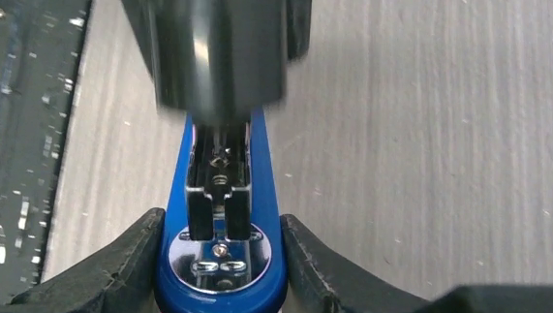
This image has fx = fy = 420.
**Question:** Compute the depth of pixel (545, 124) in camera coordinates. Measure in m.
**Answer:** Around 0.305 m.

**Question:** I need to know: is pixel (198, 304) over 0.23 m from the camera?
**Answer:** Nope.

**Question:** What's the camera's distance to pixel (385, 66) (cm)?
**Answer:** Around 31.8 cm.

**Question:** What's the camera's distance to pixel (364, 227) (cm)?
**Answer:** Around 29.3 cm.

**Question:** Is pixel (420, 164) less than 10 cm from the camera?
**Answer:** Nope.

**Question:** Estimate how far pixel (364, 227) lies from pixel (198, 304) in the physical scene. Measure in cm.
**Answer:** Around 20.3 cm.

